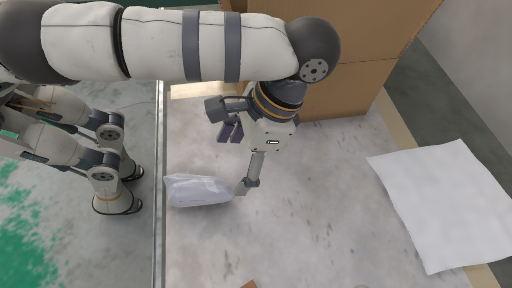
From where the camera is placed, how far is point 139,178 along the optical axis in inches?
51.89

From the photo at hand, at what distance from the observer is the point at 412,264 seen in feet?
1.559

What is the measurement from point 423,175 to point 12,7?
26.70 inches

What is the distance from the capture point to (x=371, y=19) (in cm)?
41.9

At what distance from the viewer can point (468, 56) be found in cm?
87.9

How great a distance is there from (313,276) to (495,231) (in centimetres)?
35.8

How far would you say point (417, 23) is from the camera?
44.3 cm

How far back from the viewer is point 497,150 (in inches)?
24.11

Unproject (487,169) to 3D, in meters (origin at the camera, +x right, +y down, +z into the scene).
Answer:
(0.495, 0.055, 0.581)

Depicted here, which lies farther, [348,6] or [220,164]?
[220,164]

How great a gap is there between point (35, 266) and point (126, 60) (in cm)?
129.0

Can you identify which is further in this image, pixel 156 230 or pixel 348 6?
pixel 156 230

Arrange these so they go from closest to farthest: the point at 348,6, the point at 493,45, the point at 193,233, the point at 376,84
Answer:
the point at 348,6, the point at 193,233, the point at 376,84, the point at 493,45

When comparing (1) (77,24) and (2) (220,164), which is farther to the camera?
(2) (220,164)

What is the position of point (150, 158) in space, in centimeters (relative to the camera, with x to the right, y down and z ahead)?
(-53.8, 7.4, 138.6)

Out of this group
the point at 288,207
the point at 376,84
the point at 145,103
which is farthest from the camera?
the point at 145,103

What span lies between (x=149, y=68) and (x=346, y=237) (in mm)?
433

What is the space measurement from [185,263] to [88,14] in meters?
0.390

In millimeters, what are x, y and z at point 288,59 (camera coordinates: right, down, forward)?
(31, -81, 261)

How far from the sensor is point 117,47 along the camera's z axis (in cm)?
23.9

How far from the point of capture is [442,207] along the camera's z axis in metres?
0.532

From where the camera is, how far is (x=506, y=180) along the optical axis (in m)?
0.572

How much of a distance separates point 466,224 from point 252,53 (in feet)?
1.752
